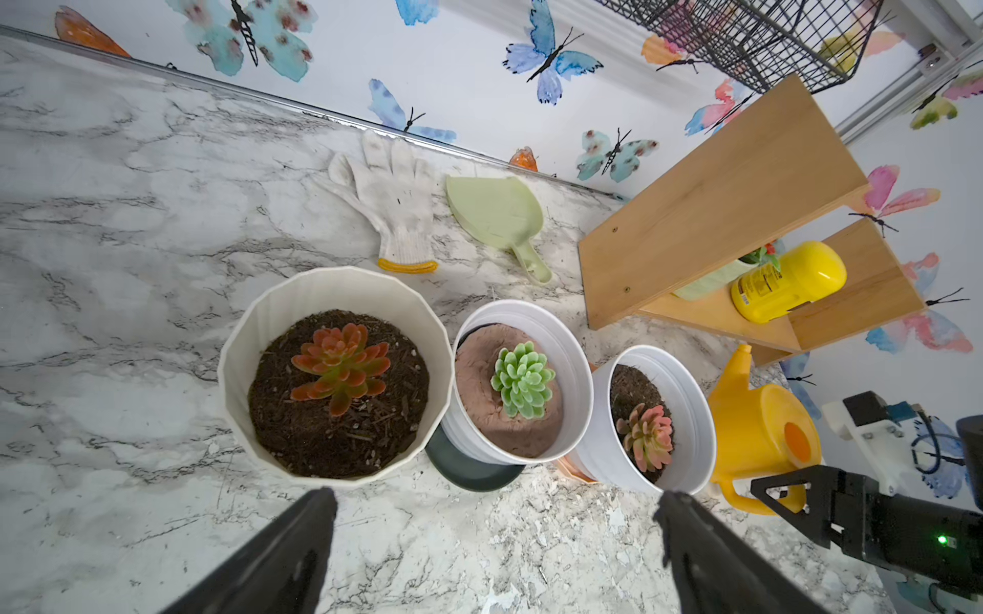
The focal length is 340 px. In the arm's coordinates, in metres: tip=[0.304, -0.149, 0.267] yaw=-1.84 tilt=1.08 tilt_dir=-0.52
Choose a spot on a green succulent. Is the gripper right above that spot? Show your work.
Green succulent: pixel (520, 380)
Going straight down, the gripper lands at: (374, 530)
Gap right in the image ≈ 0.084 m
Gap up in the image ≈ 0.098 m
Image right, in the arm's axes = (cos(yaw), sin(yaw)) = (cos(-1.84), sin(-1.84)) = (-0.266, -0.964)
Image up, in the arm's axes = (-sin(yaw), cos(yaw)) = (0.964, -0.266)
Move = gap right × image right + gap up × image up = 0.084 × (-0.266, -0.964) + 0.098 × (0.964, -0.266) = (0.072, -0.107) m
New position = tip + move = (0.304, -0.149) + (0.072, -0.107) = (0.376, -0.256) m
Distance to move = √(0.072² + (-0.107)²) = 0.129 m
Lined up (within 0.02 m)? 0.129 ≥ 0.02, so no
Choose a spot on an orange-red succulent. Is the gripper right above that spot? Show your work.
Orange-red succulent: pixel (340, 367)
Going straight down, the gripper lands at: (374, 530)
Gap right in the image ≈ -0.053 m
Gap up in the image ≈ 0.089 m
Image right, in the arm's axes = (cos(yaw), sin(yaw)) = (cos(-1.84), sin(-1.84)) = (-0.266, -0.964)
Image up, in the arm's axes = (-sin(yaw), cos(yaw)) = (0.964, -0.266)
Move = gap right × image right + gap up × image up = -0.053 × (-0.266, -0.964) + 0.089 × (0.964, -0.266) = (0.100, 0.027) m
New position = tip + move = (0.304, -0.149) + (0.100, 0.027) = (0.404, -0.122) m
Distance to move = √(0.100² + 0.027²) = 0.104 m
Lined up (within 0.02 m)? 0.104 ≥ 0.02, so no
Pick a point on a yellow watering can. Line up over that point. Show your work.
Yellow watering can: pixel (761, 425)
Going straight down, the gripper lands at: (374, 530)
Gap right in the image ≈ 0.365 m
Gap up in the image ≈ 0.089 m
Image right, in the arm's axes = (cos(yaw), sin(yaw)) = (cos(-1.84), sin(-1.84)) = (-0.266, -0.964)
Image up, in the arm's axes = (-sin(yaw), cos(yaw)) = (0.964, -0.266)
Move = gap right × image right + gap up × image up = 0.365 × (-0.266, -0.964) + 0.089 × (0.964, -0.266) = (-0.011, -0.376) m
New position = tip + move = (0.304, -0.149) + (-0.011, -0.376) = (0.293, -0.525) m
Distance to move = √((-0.011)² + (-0.376)²) = 0.376 m
Lined up already (within 0.02 m)? 0.376 ≥ 0.02, so no
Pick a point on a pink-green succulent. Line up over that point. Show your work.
Pink-green succulent: pixel (645, 434)
Going straight down, the gripper lands at: (374, 530)
Gap right in the image ≈ 0.222 m
Gap up in the image ≈ 0.073 m
Image right, in the arm's axes = (cos(yaw), sin(yaw)) = (cos(-1.84), sin(-1.84)) = (-0.266, -0.964)
Image up, in the arm's axes = (-sin(yaw), cos(yaw)) = (0.964, -0.266)
Move = gap right × image right + gap up × image up = 0.222 × (-0.266, -0.964) + 0.073 × (0.964, -0.266) = (0.011, -0.233) m
New position = tip + move = (0.304, -0.149) + (0.011, -0.233) = (0.315, -0.382) m
Distance to move = √(0.011² + (-0.233)²) = 0.233 m
Lined up already (within 0.02 m)? 0.233 ≥ 0.02, so no
